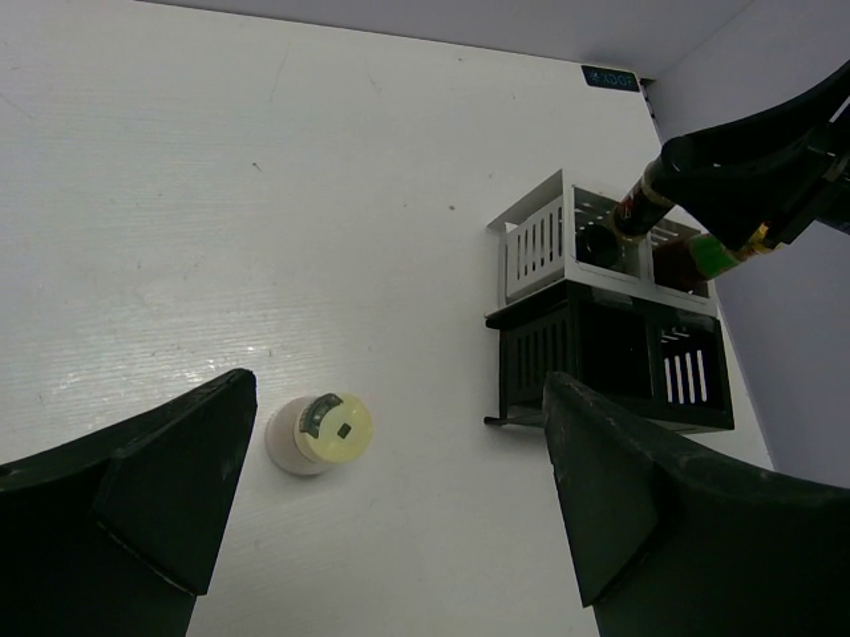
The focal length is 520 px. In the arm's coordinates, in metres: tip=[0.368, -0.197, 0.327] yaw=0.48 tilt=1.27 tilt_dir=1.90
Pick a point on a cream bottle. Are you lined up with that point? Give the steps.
Cream bottle: pixel (323, 433)
Spot straight below the gripper: (238, 463)
Gap right in the image ≈ 0.037 m
Gap up in the image ≈ 0.013 m
Image right, in the arm's axes = (cos(yaw), sin(yaw)) = (cos(0.48), sin(0.48)) = (0.887, 0.462)
Image up, in the arm's axes = (-sin(yaw), cos(yaw)) = (-0.462, 0.887)
Move = gap right × image right + gap up × image up = 0.037 × (0.887, 0.462) + 0.013 × (-0.462, 0.887) = (0.027, 0.029) m
Goal = tip + move = (0.368, -0.197) + (0.027, 0.029) = (0.395, -0.168) m
Distance to move = √(0.027² + 0.029²) = 0.040 m
Lined up (within 0.02 m)? 0.040 ≥ 0.02, so no
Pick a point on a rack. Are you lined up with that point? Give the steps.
Rack: pixel (585, 352)
Spot straight below the gripper: (238, 463)
Gap right in the image ≈ 0.261 m
Gap up in the image ≈ 0.095 m
Image right, in the arm's axes = (cos(yaw), sin(yaw)) = (cos(0.48), sin(0.48)) = (0.887, 0.462)
Image up, in the arm's axes = (-sin(yaw), cos(yaw)) = (-0.462, 0.887)
Move = gap right × image right + gap up × image up = 0.261 × (0.887, 0.462) + 0.095 × (-0.462, 0.887) = (0.188, 0.205) m
Goal = tip + move = (0.368, -0.197) + (0.188, 0.205) = (0.556, 0.008) m
Distance to move = √(0.188² + 0.205²) = 0.278 m
Lined up (within 0.02 m)? 0.278 ≥ 0.02, so no
